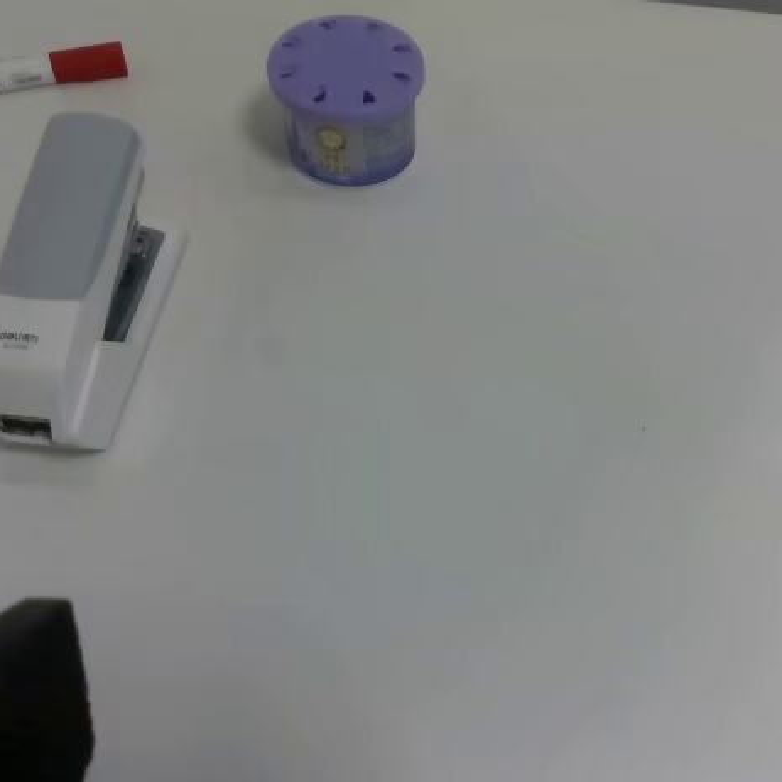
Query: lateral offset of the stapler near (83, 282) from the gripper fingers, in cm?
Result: I'd say 16.1 cm left.
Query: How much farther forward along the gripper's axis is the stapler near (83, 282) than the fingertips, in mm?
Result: 284 mm along the approach axis.
